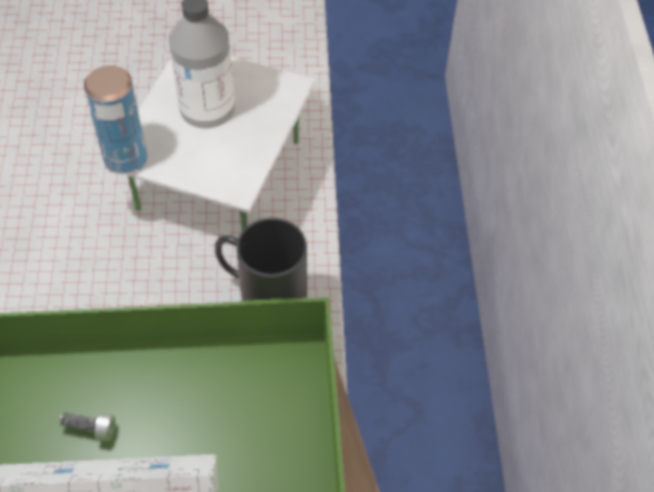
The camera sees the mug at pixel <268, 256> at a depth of 117.4 cm.
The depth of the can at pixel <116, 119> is 107.7 cm.
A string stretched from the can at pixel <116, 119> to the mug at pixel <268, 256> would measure 23.9 cm.
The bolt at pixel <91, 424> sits 106.8 cm from the camera.
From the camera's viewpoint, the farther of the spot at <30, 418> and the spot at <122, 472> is the spot at <30, 418>.
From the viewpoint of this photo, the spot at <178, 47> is 110.8 cm away.
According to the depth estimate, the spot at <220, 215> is 126.0 cm from the camera.
